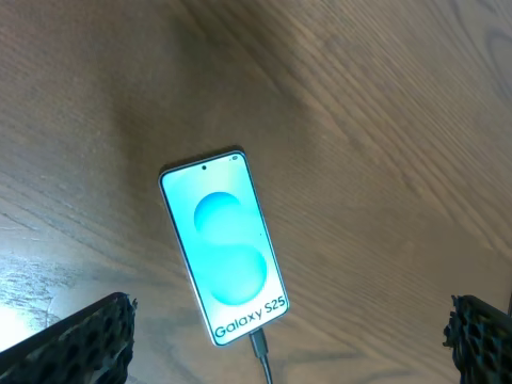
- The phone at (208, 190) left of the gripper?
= yes
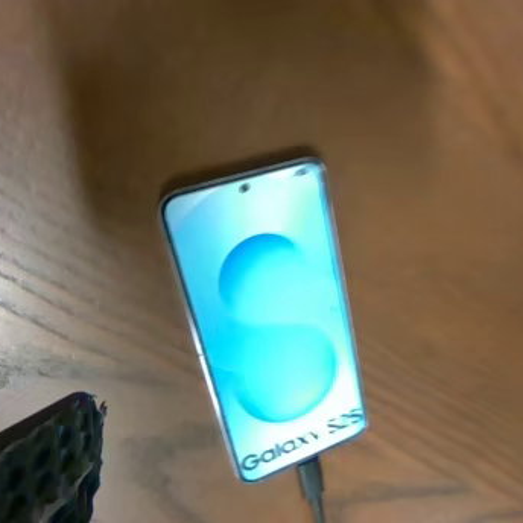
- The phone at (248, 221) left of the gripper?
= yes
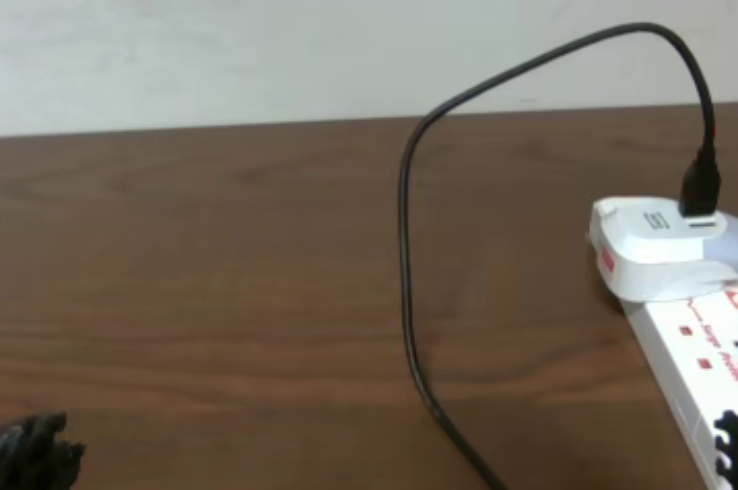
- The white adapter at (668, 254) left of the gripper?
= no
